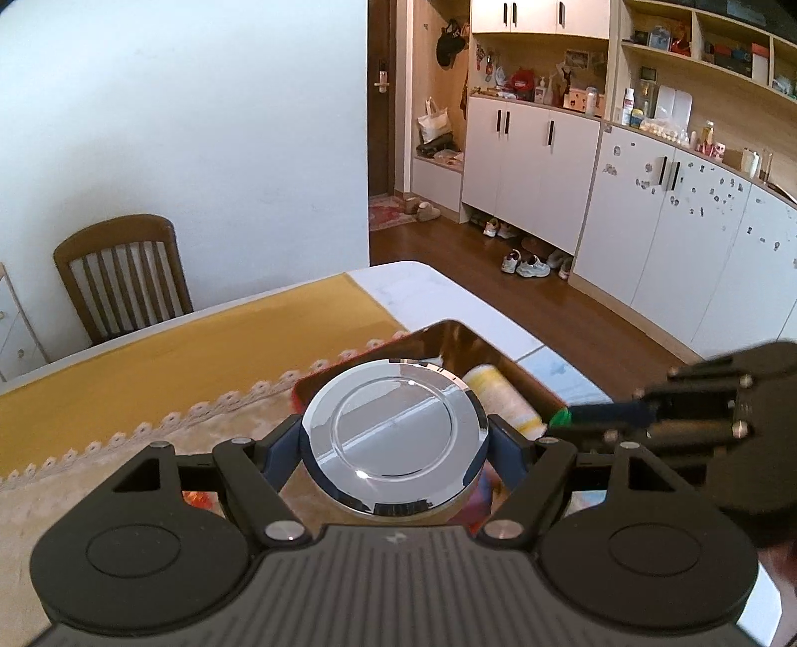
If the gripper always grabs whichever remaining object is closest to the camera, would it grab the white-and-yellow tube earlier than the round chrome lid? no
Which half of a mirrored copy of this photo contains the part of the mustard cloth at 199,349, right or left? right
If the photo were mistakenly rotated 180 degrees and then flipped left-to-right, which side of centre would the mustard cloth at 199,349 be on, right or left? left
